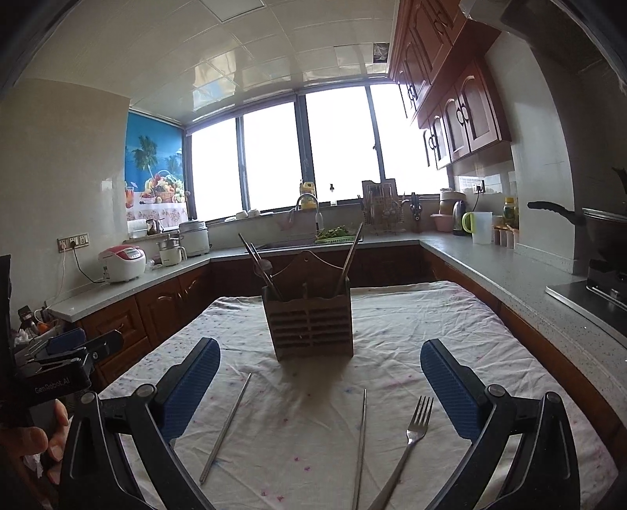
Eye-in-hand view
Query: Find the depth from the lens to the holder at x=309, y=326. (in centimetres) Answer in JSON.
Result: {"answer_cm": 40.1}
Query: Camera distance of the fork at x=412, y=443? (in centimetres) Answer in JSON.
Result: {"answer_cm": 20.2}
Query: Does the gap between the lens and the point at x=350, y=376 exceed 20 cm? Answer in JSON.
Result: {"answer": true}
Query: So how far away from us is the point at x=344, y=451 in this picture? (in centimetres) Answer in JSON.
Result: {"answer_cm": 21.1}
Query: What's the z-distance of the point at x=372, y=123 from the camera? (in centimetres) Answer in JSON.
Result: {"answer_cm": 189.3}
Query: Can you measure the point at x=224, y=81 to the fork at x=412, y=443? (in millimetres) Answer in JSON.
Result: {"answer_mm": 2425}
